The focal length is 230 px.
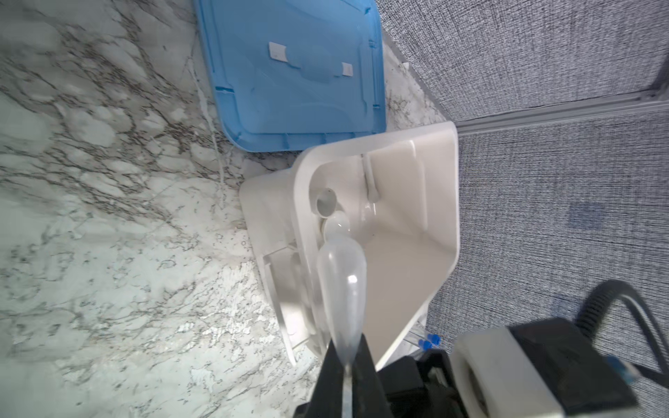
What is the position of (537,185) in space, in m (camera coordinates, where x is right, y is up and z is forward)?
(0.573, 0.083, 0.695)

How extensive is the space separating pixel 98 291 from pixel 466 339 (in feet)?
1.009

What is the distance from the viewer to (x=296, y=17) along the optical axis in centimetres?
33.5

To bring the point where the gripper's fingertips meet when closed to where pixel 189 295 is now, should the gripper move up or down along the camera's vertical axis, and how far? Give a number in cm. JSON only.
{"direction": "down", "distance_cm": 3.8}

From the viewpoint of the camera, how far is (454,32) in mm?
511

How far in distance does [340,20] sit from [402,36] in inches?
8.14

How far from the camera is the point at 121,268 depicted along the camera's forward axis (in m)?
0.229

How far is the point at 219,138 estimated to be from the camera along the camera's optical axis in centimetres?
28.2

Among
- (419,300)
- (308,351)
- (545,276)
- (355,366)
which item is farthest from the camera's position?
(545,276)

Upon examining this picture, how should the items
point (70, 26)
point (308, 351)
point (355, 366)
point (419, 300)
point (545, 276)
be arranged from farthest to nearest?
point (545, 276) > point (308, 351) > point (419, 300) > point (70, 26) > point (355, 366)

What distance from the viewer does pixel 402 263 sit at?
1.424 ft

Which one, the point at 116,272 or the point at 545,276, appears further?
the point at 545,276

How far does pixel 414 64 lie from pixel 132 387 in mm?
760

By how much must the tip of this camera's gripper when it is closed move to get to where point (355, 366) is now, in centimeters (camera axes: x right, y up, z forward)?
(0.4, 0.6, -2.0)

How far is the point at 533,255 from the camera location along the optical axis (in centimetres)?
67.8

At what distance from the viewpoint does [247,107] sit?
0.297 metres

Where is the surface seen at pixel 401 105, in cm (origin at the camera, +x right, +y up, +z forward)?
(14.0, 24.8, 56.5)

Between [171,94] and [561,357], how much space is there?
13.68 inches

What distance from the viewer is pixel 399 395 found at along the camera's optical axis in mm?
139

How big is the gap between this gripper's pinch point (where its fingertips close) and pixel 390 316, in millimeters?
251

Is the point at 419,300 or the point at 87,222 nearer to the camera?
the point at 87,222

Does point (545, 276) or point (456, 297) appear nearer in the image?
point (545, 276)

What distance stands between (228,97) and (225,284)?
218 mm

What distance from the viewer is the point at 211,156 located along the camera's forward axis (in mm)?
278

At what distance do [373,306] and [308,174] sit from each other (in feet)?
0.801

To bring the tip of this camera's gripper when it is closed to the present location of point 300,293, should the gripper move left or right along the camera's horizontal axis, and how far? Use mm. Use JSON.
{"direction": "left", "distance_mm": 38}

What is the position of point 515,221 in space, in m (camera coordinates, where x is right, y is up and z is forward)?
(0.526, -0.017, 0.719)
